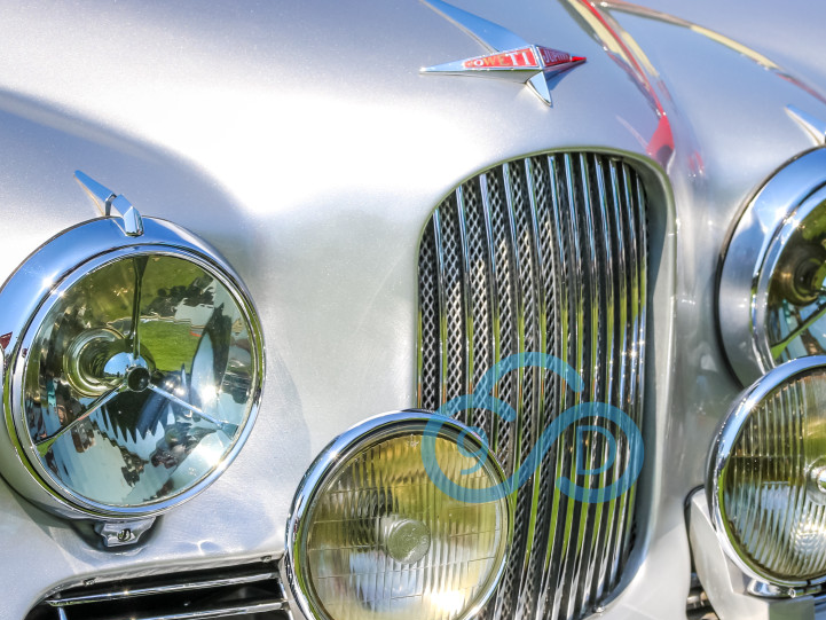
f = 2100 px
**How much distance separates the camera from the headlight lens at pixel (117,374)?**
4.9 ft

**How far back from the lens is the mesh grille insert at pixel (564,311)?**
5.7 ft

